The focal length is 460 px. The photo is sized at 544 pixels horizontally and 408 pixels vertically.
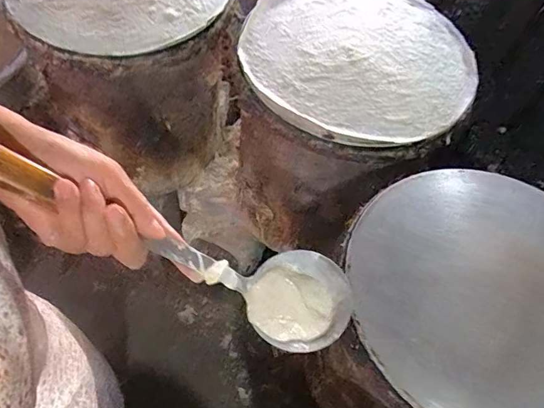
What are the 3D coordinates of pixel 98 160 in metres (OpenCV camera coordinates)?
(-0.129, -0.030, 0.341)

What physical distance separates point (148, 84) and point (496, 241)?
627 millimetres

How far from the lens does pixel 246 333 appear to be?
1417 millimetres

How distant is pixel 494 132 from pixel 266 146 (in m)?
0.62

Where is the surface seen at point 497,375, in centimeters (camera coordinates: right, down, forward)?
(26.8, 20.6, 53.8)

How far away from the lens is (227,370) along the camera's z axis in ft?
4.54

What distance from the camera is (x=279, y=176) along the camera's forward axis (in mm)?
873

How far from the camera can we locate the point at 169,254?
0.38 meters

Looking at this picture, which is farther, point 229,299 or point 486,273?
point 229,299

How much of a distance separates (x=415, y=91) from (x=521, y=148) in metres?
0.47

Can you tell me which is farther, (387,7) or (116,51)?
(387,7)

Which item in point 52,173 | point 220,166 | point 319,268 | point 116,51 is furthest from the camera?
point 220,166

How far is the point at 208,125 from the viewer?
1084mm

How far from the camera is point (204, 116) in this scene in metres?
1.04

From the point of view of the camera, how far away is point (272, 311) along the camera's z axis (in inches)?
16.55

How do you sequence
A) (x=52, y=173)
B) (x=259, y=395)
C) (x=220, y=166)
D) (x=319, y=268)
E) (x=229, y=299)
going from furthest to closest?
(x=229, y=299)
(x=259, y=395)
(x=220, y=166)
(x=319, y=268)
(x=52, y=173)

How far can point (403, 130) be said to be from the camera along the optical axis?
29.80 inches

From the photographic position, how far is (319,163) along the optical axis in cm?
78.4

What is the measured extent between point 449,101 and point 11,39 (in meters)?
1.07

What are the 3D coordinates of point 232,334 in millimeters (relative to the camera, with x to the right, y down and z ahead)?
(-127, 421, 1418)

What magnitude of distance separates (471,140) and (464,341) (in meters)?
0.74

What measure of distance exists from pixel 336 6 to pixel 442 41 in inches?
7.92

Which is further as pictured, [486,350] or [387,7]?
[387,7]
